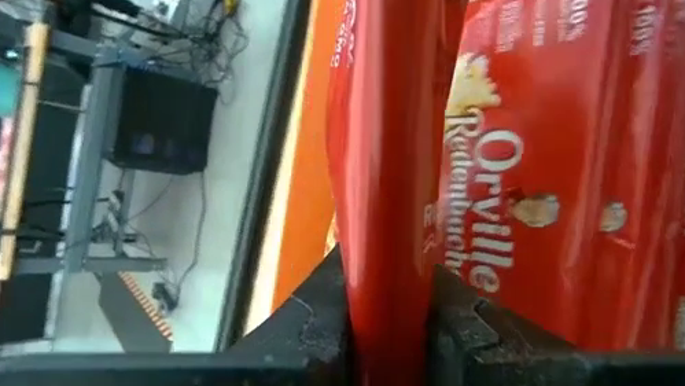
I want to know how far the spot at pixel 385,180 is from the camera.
The depth is 6 centimetres.
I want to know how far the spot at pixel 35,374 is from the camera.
The depth is 3 centimetres.
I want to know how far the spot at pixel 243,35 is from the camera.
The depth is 225 centimetres.
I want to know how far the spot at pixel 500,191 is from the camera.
The depth is 14 centimetres.
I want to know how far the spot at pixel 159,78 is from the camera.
The depth is 221 centimetres.
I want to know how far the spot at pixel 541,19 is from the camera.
The depth is 14 centimetres.
